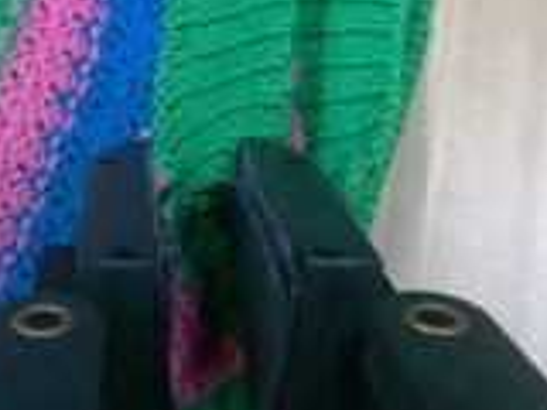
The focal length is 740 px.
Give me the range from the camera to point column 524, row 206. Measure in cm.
~12.2 centimeters

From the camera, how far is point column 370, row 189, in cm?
~11.3 centimeters

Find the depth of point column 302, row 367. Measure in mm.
~80 millimeters

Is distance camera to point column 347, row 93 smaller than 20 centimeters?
yes

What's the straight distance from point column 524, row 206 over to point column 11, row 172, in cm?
~7.8 centimeters

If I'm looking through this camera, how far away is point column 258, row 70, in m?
~0.110 meters

